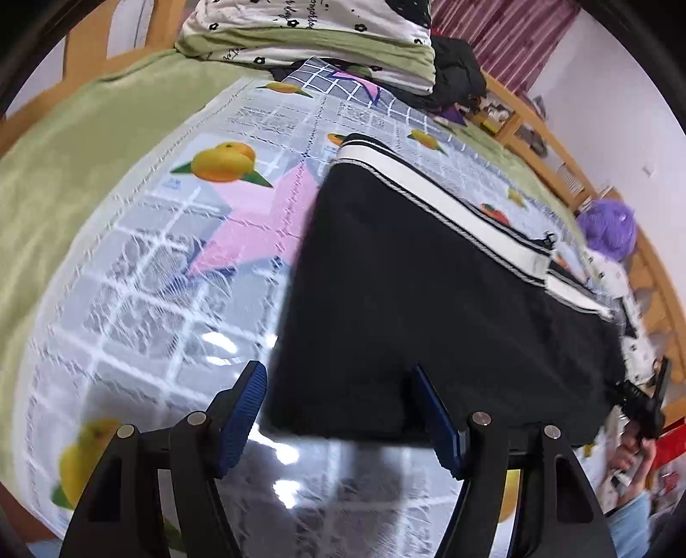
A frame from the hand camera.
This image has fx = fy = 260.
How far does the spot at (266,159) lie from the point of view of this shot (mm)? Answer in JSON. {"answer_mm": 211}
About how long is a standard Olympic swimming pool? A standard Olympic swimming pool is 50 metres long.
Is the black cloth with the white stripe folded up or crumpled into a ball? Folded up
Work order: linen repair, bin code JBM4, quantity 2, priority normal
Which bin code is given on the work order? JBM4
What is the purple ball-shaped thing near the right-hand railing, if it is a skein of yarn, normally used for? Yarn is normally used for knitting or crocheting.
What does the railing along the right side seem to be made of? Light-coloured wood
